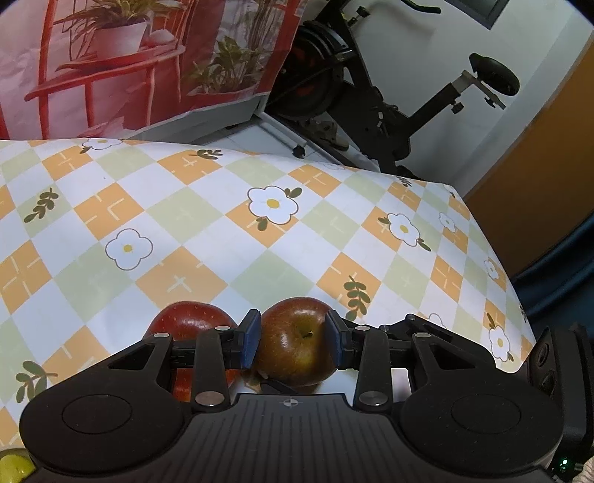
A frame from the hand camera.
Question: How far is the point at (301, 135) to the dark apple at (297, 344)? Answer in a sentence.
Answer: The vector from the point at (301, 135) to the dark apple at (297, 344) has a length of 122.0 centimetres.

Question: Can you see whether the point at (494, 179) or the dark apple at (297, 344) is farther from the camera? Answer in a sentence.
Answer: Of the point at (494, 179) and the dark apple at (297, 344), the more distant from the viewpoint is the point at (494, 179).

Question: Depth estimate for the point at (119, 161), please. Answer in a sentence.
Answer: From where the picture was taken, the point at (119, 161) is about 25.7 centimetres away.

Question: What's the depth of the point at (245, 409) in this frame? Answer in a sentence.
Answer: The camera sees the point at (245, 409) at a depth of 5.7 centimetres.

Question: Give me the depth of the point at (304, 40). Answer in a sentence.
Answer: The picture puts the point at (304, 40) at a depth of 92.2 centimetres.

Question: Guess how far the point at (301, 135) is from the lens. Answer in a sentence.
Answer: Looking through the camera, the point at (301, 135) is about 121.7 centimetres away.

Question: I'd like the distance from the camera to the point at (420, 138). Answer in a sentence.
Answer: The point at (420, 138) lies at roughly 116.6 centimetres from the camera.

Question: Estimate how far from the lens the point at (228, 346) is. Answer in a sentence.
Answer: Seen from the camera, the point at (228, 346) lies at a depth of 10.4 centimetres.

